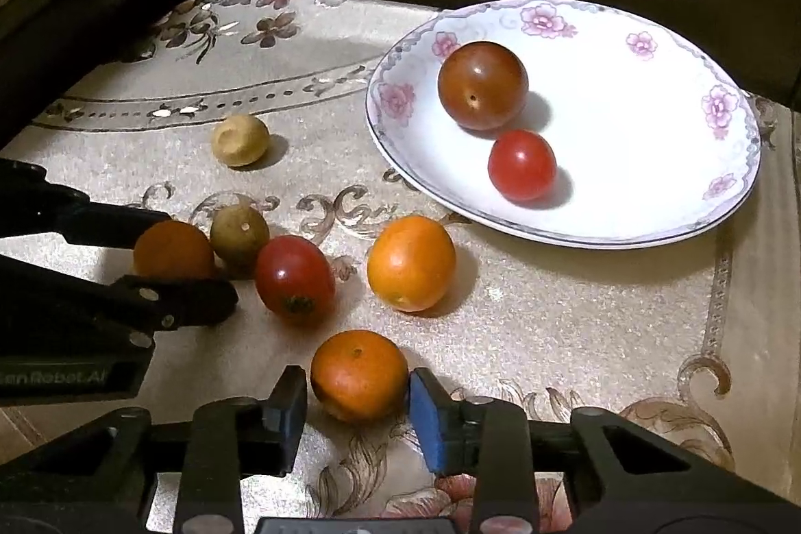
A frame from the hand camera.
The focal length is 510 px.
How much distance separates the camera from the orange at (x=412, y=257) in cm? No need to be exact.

17

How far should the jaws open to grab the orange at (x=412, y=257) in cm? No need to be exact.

3

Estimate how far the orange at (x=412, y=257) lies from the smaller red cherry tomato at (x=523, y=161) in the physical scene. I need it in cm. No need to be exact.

6

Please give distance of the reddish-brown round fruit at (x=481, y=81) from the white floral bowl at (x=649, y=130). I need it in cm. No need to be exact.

9

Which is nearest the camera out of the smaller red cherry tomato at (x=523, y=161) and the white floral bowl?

smaller red cherry tomato

